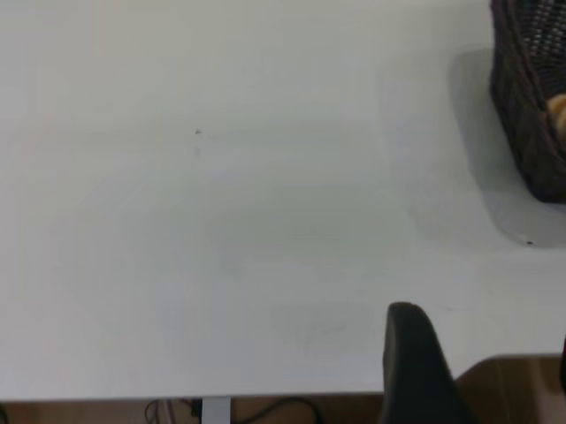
So which is further, the spot at pixel x=482, y=58 or the spot at pixel x=217, y=336?
Answer:
The spot at pixel x=482, y=58.
i need the depth for the basket at x=531, y=115
[m]
Answer:
Approximately 0.382 metres.
Need the closer of the spot at pixel x=422, y=385 and the spot at pixel x=523, y=292 to the camera.
Answer:
The spot at pixel x=422, y=385.
Work out how far the spot at pixel x=490, y=336 is from the camera's viewpoint. [m]
Answer:
Approximately 0.412 metres.
